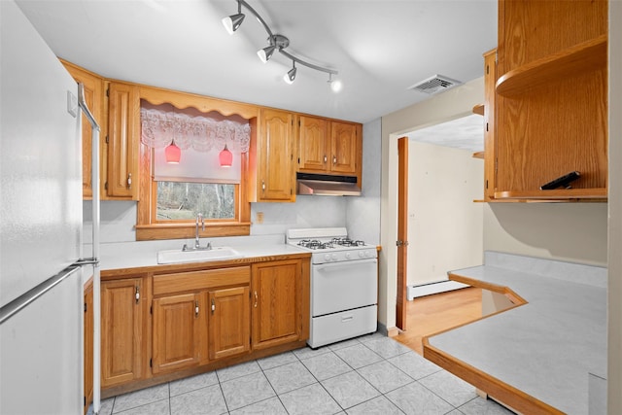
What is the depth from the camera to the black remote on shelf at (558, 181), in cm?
110.9
